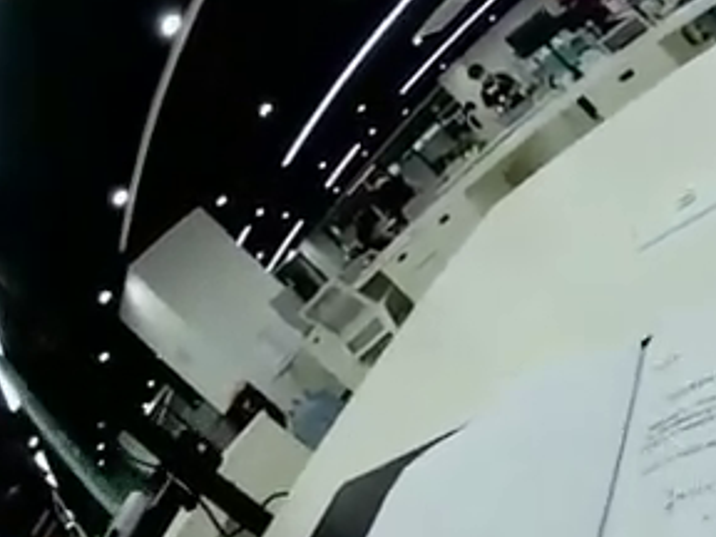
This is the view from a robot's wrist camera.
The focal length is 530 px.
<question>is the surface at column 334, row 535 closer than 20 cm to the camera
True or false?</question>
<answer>False.</answer>
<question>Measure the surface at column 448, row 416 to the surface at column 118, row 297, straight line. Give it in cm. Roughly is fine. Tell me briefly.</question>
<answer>Approximately 528 cm.</answer>
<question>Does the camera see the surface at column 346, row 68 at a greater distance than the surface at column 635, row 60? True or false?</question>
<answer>True.</answer>
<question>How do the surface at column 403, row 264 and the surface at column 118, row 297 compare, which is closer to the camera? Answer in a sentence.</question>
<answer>The surface at column 403, row 264 is closer.</answer>
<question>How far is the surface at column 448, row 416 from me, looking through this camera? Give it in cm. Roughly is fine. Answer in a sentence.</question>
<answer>I'd say 32 cm.</answer>
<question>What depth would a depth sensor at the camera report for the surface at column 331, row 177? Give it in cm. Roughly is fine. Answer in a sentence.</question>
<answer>It's roughly 583 cm from the lens.</answer>
